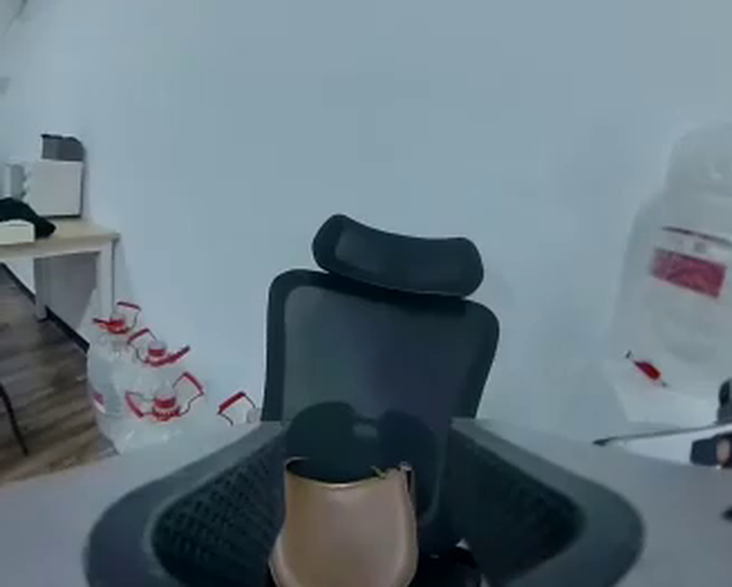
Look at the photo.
Question: From where this photo was taken, how far away is the black chair seen at [381, 330] (inches)?
Answer: approximately 30 in

Question: With pixel [352, 308] as zero, what's the depth of pixel [198, 278] (inches)?
Answer: approximately 13 in

Question: Nearer to camera: pixel [511, 411], or pixel [388, 446]?
Answer: pixel [388, 446]

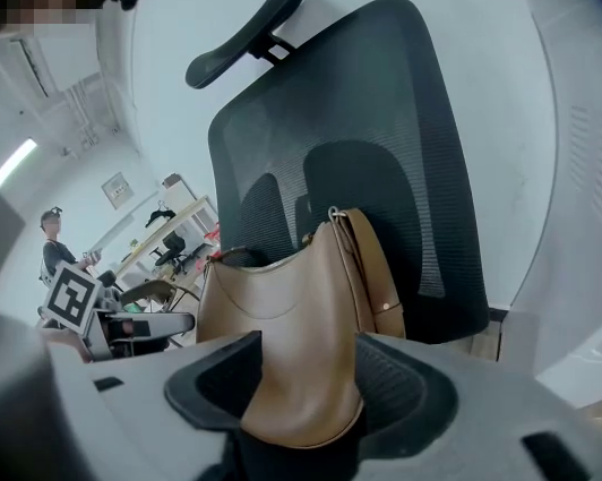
Question: From where this photo was taken, how far away is the bag seen at [294, 327] (inches)?
Answer: approximately 7 in

Question: With pixel [291, 94] as zero, what's the depth of pixel [152, 268] (inches)?
Answer: approximately 88 in

Question: Nearer to camera: pixel [323, 260], or pixel [297, 264]?
Answer: pixel [323, 260]

